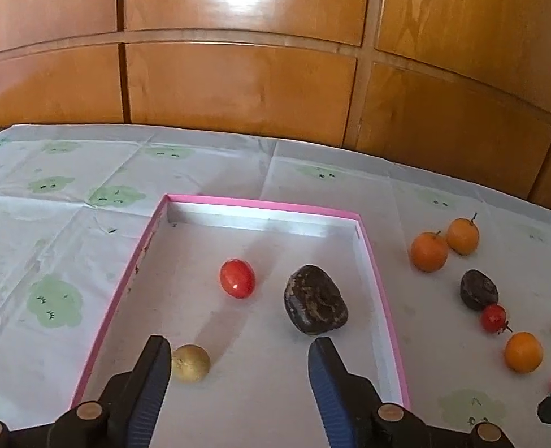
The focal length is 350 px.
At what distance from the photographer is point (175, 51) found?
1.580 ft

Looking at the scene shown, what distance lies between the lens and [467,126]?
19.54 inches

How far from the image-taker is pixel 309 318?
0.223 meters

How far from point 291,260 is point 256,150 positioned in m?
0.228

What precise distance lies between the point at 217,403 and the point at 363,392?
0.448ft

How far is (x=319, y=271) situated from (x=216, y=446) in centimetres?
13.8

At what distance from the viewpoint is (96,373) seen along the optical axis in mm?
176

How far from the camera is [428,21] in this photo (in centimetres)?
41.2

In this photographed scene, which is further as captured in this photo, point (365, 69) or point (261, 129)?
point (261, 129)

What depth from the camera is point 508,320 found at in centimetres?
28.4

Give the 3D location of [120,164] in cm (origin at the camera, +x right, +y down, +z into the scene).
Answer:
(-19.9, -8.0, 41.5)

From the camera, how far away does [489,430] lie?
0.208 ft

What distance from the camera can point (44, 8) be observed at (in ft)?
1.402

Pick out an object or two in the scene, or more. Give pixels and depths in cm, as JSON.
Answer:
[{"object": "small tan fruit", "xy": [191, 363], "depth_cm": 19.1}, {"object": "dark wrinkled fruit", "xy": [316, 300], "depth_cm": 23.0}, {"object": "pink tray", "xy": [372, 278], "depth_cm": 26.7}, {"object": "red tomato", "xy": [237, 278], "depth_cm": 25.1}]

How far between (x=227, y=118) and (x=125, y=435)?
1.737ft

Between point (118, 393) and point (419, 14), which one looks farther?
point (419, 14)

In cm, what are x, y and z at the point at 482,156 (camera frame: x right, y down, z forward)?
(36.2, -12.2, 51.9)

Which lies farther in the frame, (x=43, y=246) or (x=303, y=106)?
(x=303, y=106)
